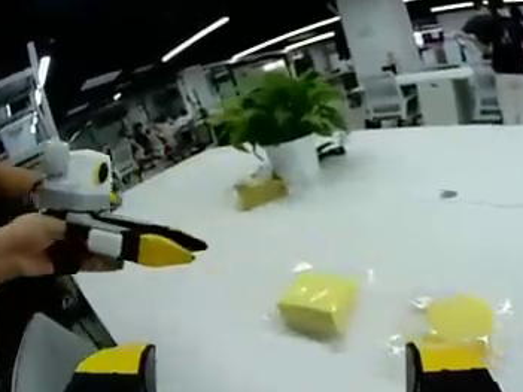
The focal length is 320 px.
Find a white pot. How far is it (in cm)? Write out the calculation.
Position in the image: (295, 163)
Edges: (273, 170), (316, 158)
Apparent size = √((316 - 273)² + (170 - 158)²) = 45 px
True size ≈ 12.5 cm
Depth = focal length · true size / apparent size = 320 · 12.5 / 45 = 88.9 cm
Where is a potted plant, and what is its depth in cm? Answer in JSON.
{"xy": [279, 118], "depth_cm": 75.8}
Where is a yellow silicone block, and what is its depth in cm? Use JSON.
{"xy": [315, 304], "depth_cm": 36.1}
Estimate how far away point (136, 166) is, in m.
4.909
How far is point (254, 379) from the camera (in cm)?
32.8
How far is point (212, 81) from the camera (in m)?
5.277
